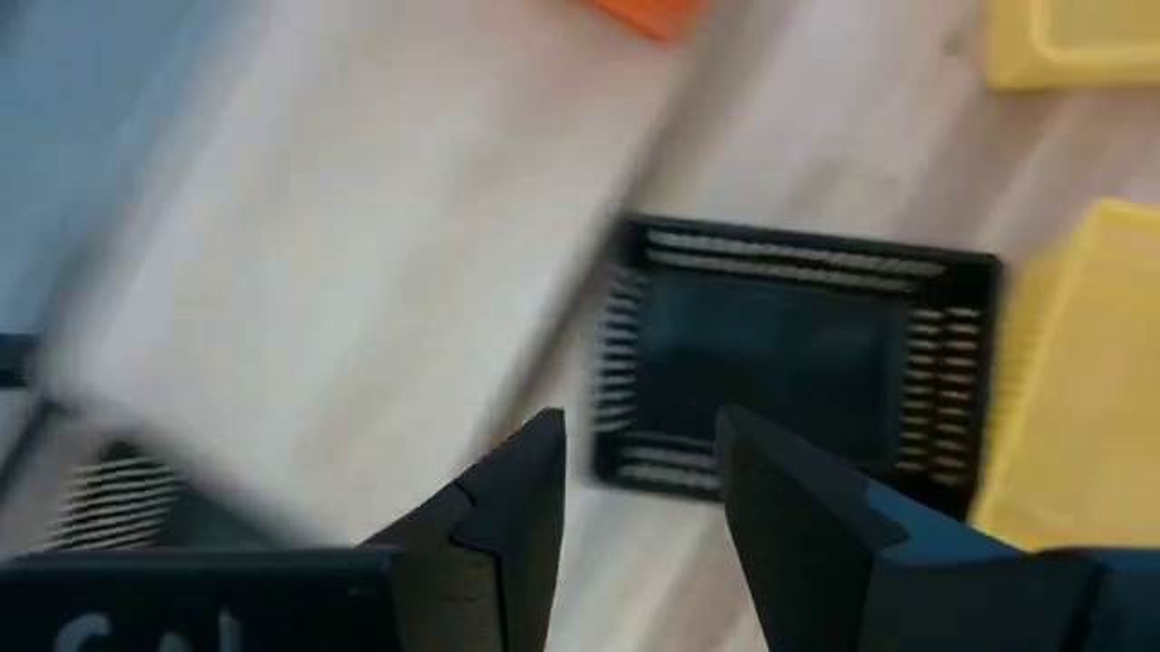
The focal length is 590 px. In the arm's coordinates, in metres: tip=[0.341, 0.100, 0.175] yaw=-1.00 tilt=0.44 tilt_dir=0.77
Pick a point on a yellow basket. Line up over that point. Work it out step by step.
Yellow basket: at (1101, 57)
Where the gripper would land: (641, 400)
Error right in the picture: about 0.180 m
Error up in the picture: about 0.135 m
Picture right, in the arm's axes = (cos(yaw), sin(yaw)) = (cos(-1.00), sin(-1.00)) = (0.540, -0.841)
Picture up, in the arm's axes = (-sin(yaw), cos(yaw)) = (0.841, 0.540)
Move = error right * picture right + error up * picture up = 0.180 * (0.540, -0.841) + 0.135 * (0.841, 0.540) = (0.211, -0.078) m
Goal = tip + move = (0.341, 0.100) + (0.211, -0.078) = (0.552, 0.022) m
Length of the move = sqrt(0.211^2 + (-0.078)^2) = 0.225 m
Already lined up (within 0.02 m)? 0.225 >= 0.02, so no
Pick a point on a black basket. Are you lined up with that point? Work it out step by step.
Black basket: at (820, 328)
Where the gripper would land: (641, 400)
Error right in the picture: about 0.087 m
Error up in the picture: about 0.034 m
Picture right, in the arm's axes = (cos(yaw), sin(yaw)) = (cos(-1.00), sin(-1.00)) = (0.540, -0.841)
Picture up, in the arm's axes = (-sin(yaw), cos(yaw)) = (0.841, 0.540)
Move = error right * picture right + error up * picture up = 0.087 * (0.540, -0.841) + 0.034 * (0.841, 0.540) = (0.076, -0.055) m
Goal = tip + move = (0.341, 0.100) + (0.076, -0.055) = (0.417, 0.045) m
Length of the move = sqrt(0.076^2 + (-0.055)^2) = 0.094 m
Lined up (within 0.02 m)? 0.094 >= 0.02, so no
